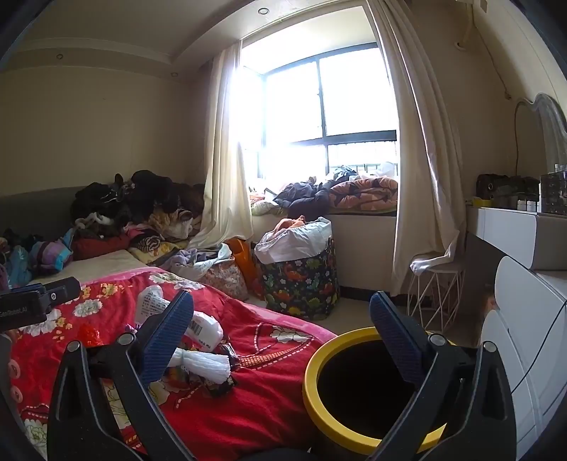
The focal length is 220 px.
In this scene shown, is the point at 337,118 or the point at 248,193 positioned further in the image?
the point at 337,118

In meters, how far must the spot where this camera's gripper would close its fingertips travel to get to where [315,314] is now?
1.274

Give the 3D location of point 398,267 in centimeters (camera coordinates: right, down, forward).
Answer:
(68.6, 20.8, 114.0)

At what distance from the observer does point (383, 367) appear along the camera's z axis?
0.966 feet

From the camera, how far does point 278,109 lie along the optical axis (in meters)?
2.486

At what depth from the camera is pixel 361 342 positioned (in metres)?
0.311

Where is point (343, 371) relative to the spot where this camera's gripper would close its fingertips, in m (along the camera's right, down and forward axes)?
(0.105, 0.203, 0.178)

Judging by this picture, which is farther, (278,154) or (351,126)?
(278,154)

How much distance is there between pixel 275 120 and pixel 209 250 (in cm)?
187.5

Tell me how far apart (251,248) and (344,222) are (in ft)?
2.889

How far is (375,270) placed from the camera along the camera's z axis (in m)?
1.408

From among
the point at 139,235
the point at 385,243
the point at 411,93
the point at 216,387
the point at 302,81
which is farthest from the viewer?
the point at 302,81

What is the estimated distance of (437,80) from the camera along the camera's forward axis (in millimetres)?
793

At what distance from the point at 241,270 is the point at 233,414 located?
1559 millimetres

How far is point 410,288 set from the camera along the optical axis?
3.695ft

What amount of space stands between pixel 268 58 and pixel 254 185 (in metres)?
1.737

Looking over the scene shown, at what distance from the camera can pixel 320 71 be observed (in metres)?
2.064

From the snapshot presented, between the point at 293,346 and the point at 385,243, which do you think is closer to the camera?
the point at 293,346

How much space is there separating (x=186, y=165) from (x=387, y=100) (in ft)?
8.249

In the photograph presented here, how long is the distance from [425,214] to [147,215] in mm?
2040

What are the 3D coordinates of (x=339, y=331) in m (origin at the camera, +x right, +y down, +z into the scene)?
(0.344, 0.596, 1.178)

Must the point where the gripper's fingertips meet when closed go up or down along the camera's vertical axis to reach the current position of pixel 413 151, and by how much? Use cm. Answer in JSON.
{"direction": "up", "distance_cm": 50.2}

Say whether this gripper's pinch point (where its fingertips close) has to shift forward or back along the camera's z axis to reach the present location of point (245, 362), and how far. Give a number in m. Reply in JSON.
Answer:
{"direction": "forward", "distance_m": 0.187}

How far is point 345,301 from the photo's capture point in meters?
1.516

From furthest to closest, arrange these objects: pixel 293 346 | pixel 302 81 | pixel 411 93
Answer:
pixel 302 81 → pixel 411 93 → pixel 293 346

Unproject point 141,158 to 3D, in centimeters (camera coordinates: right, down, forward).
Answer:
(-168.6, -88.6, 211.5)

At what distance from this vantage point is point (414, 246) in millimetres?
1099
